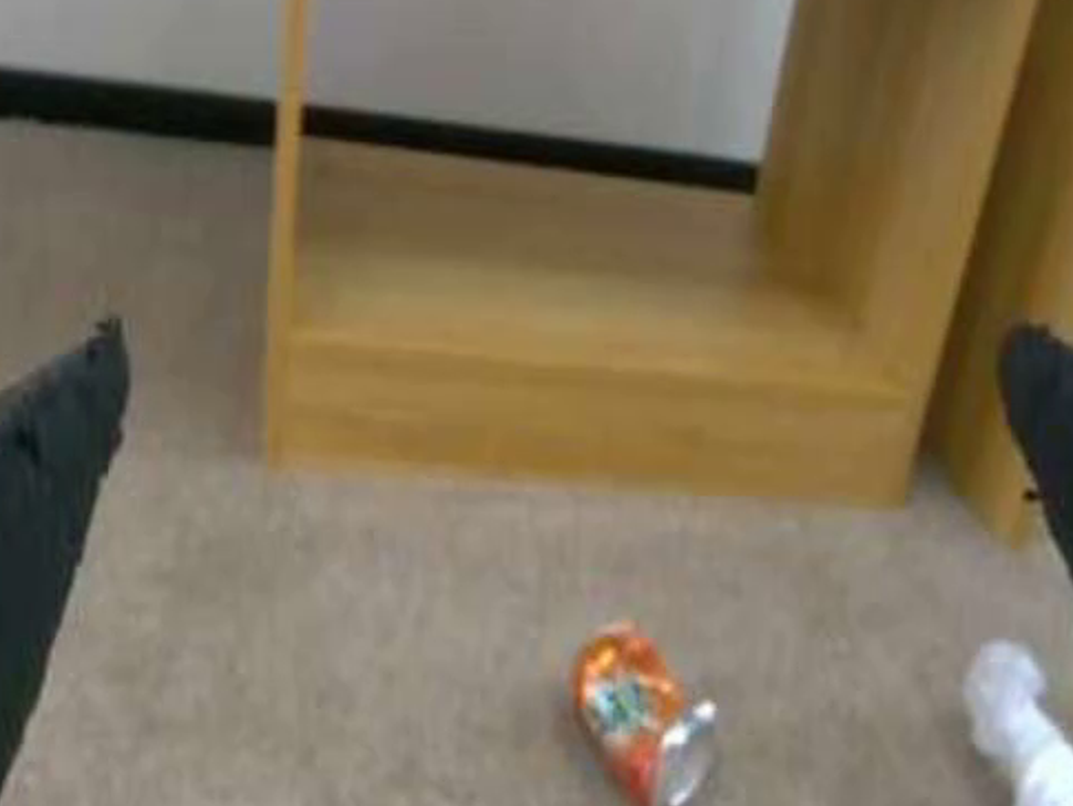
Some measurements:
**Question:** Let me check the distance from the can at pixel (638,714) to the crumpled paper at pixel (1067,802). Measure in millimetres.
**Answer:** Around 264 mm.

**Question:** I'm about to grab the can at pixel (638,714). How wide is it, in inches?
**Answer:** Around 2.6 in.

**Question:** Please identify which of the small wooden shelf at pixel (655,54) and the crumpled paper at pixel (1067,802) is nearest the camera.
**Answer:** The crumpled paper.

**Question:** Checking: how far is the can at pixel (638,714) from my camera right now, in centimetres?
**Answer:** Around 67.9 cm.

